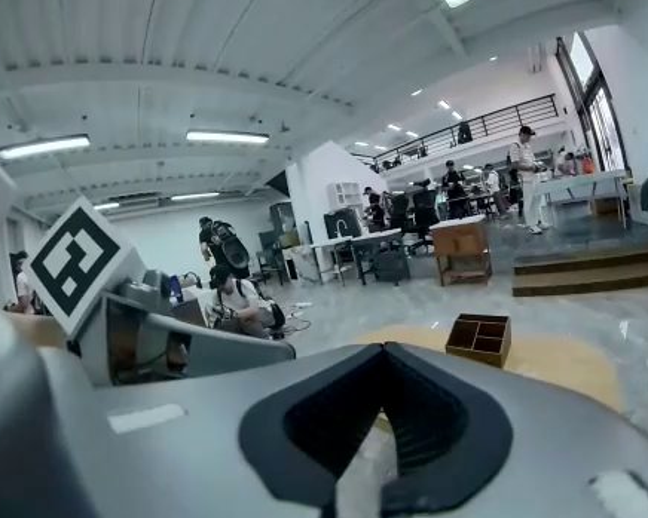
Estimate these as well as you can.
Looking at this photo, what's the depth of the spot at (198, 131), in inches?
96.8in.
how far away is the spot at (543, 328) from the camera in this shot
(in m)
1.028m or so.
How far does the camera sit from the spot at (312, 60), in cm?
188.7cm from the camera.
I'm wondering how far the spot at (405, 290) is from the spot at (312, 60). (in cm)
Estimated: 290.5cm.
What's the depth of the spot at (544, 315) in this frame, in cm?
Around 113.0cm.
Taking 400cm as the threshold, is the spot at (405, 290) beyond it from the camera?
No
